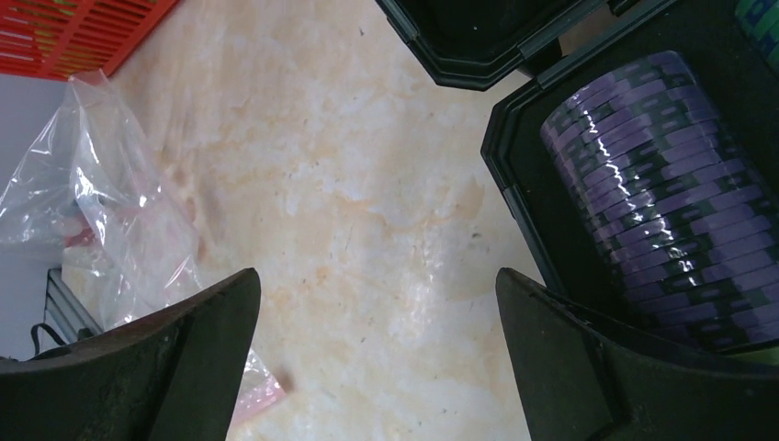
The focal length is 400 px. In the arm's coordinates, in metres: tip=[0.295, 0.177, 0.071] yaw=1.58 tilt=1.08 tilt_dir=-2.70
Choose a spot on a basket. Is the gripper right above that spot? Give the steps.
Basket: pixel (66, 37)
Spot straight below the gripper: (456, 271)
Gap right in the image ≈ -0.392 m
Gap up in the image ≈ 0.220 m
Image right, in the arm's axes = (cos(yaw), sin(yaw)) = (cos(1.58), sin(1.58)) = (-0.009, 1.000)
Image up, in the arm's axes = (-sin(yaw), cos(yaw)) = (-1.000, -0.009)
Move = gap right * image right + gap up * image up = -0.392 * (-0.009, 1.000) + 0.220 * (-1.000, -0.009) = (-0.216, -0.394) m
Goal = tip + move = (0.295, 0.177) + (-0.216, -0.394) = (0.079, -0.217) m
Distance to move = sqrt((-0.216)^2 + (-0.394)^2) = 0.449 m
Lined up (within 0.02 m)? 0.449 >= 0.02, so no
